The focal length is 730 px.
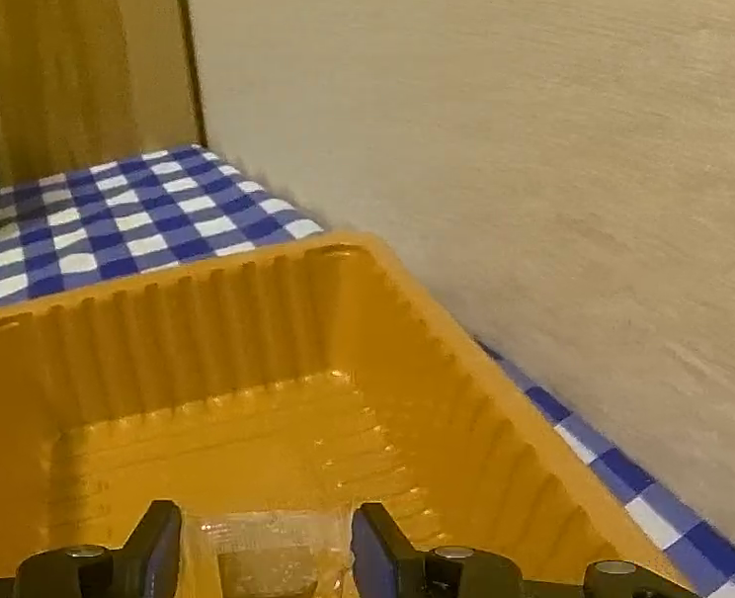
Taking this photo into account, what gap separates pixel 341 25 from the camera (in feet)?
1.47

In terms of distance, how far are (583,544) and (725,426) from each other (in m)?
0.10

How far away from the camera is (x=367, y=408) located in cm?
35.7

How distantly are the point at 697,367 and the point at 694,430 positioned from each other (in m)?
0.03

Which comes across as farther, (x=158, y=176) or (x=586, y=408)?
(x=158, y=176)

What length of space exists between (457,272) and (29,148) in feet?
1.60

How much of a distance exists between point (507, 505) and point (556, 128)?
16.2 cm

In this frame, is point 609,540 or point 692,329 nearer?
point 609,540

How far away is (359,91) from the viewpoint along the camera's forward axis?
45.5cm

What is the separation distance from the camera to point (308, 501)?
30.5cm

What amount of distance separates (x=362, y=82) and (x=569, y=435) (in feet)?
0.81

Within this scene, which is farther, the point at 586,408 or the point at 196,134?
the point at 196,134

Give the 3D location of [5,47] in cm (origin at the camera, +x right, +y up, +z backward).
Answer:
(-34.1, 24.9, -62.5)

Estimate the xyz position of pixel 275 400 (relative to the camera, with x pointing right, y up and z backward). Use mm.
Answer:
(-46, -51, -368)

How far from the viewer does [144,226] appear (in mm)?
580

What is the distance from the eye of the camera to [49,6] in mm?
632

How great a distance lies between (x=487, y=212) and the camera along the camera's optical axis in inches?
14.76

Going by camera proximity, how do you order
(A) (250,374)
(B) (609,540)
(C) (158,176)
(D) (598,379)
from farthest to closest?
(C) (158,176), (A) (250,374), (D) (598,379), (B) (609,540)

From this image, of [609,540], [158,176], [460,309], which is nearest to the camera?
[609,540]

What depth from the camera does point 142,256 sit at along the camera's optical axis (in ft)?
1.74

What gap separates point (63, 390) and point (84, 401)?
12 mm

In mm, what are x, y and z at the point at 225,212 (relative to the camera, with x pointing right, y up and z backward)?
(-114, 71, -589)

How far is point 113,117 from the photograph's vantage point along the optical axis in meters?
0.71
